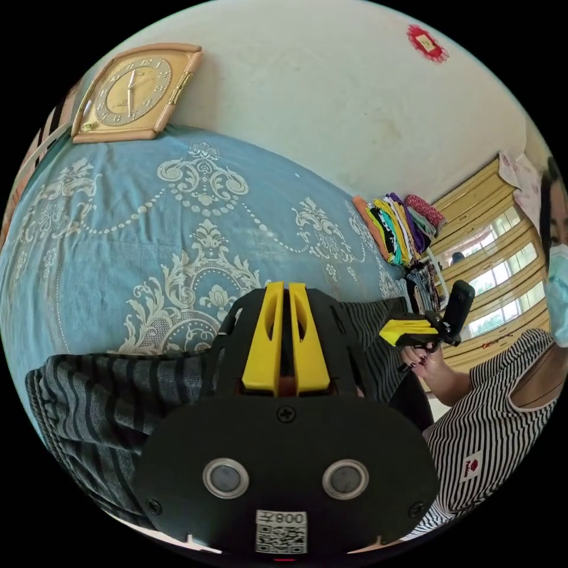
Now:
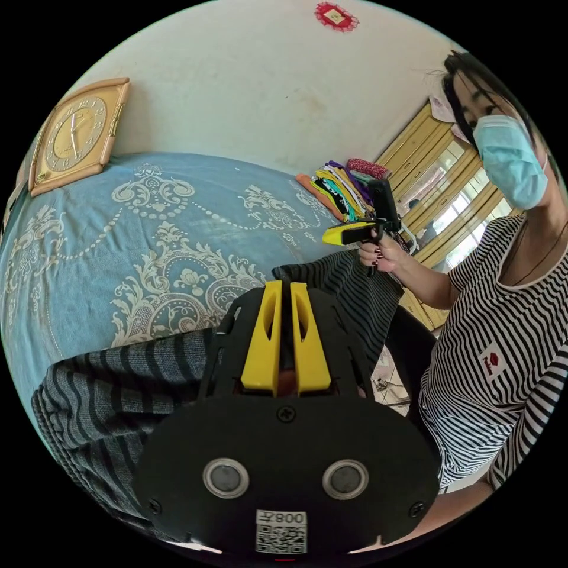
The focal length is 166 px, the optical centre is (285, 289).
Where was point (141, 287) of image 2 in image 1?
[163, 295]
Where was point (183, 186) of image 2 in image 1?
[237, 180]
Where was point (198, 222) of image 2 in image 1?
[243, 230]
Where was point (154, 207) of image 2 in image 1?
[200, 199]
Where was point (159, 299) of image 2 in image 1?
[180, 314]
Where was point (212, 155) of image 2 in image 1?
[275, 152]
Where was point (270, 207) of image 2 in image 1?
[320, 229]
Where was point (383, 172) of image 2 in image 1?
[439, 219]
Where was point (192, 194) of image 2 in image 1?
[245, 193]
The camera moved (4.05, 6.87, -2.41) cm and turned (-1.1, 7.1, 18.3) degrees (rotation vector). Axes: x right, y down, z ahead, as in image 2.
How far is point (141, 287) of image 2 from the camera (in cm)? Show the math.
In image 1: (163, 295)
Lens distortion: too large to triangulate
Depth by eye ≈ 21.1 cm
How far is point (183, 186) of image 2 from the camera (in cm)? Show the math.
In image 1: (237, 180)
Lens distortion: too large to triangulate
Depth by eye ≈ 38.9 cm
